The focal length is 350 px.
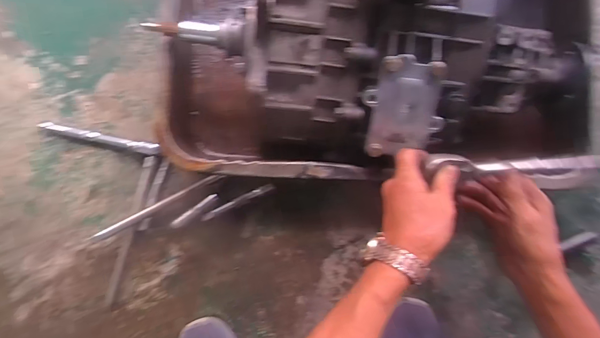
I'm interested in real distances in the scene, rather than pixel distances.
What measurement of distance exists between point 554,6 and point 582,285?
0.471 m

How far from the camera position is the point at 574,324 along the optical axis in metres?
0.346

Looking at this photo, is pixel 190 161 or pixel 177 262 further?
pixel 177 262

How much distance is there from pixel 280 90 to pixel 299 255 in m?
0.281

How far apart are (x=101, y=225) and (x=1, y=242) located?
150 mm

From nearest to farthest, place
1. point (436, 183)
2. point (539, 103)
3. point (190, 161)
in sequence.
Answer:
point (436, 183) < point (190, 161) < point (539, 103)

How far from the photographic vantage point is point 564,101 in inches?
19.73

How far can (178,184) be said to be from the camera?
576 mm

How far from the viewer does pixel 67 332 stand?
55.1cm

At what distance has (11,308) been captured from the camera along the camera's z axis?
58.1 cm

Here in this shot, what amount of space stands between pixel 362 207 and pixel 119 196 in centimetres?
39.6

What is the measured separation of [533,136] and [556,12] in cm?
18.6

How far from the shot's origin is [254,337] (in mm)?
579

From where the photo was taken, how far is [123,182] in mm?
570

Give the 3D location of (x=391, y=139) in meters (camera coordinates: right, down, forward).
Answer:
(0.115, -0.037, 0.438)

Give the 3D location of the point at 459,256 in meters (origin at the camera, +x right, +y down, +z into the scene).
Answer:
(0.273, 0.150, 0.600)

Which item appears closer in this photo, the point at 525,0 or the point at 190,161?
the point at 190,161

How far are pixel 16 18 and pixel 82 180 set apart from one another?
0.907 feet

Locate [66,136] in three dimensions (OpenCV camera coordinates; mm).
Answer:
(-368, -52, 553)

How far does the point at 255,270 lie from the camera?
1.892ft

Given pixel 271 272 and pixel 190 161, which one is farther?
pixel 271 272

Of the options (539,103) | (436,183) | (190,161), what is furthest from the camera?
(539,103)

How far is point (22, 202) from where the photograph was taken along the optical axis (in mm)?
550
